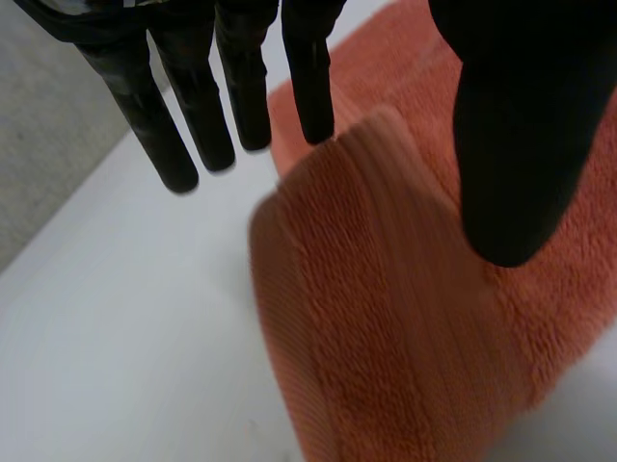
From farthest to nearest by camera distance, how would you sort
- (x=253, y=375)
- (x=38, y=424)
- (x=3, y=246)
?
(x=3, y=246) → (x=38, y=424) → (x=253, y=375)

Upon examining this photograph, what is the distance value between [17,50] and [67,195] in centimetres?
20.8

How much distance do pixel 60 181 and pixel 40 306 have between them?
25.6 centimetres

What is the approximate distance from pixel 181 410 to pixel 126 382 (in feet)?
0.215

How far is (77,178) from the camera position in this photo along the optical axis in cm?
59.8

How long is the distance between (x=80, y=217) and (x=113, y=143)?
0.564 feet

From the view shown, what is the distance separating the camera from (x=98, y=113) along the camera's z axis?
59.4 cm

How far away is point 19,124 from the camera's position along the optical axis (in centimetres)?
53.5

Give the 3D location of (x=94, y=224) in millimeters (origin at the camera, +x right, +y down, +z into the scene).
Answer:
(-259, -12, 455)

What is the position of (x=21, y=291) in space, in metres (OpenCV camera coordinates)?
(-0.352, 0.070, 0.458)

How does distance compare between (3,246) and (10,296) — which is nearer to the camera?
(10,296)

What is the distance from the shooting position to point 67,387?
32.6 centimetres

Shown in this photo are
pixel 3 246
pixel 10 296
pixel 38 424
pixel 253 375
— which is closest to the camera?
pixel 253 375

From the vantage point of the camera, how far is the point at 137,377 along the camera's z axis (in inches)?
11.87

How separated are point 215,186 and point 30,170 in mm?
362

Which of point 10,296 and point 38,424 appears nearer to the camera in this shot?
point 38,424

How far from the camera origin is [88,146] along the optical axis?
1.952ft

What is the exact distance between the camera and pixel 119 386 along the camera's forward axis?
30.5 centimetres

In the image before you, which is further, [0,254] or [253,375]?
[0,254]

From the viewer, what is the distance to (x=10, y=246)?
56.4 cm

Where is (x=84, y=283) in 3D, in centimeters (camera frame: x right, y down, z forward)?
(-23.6, 5.2, 39.4)

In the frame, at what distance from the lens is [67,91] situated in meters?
0.561

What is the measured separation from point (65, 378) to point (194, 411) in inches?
5.91
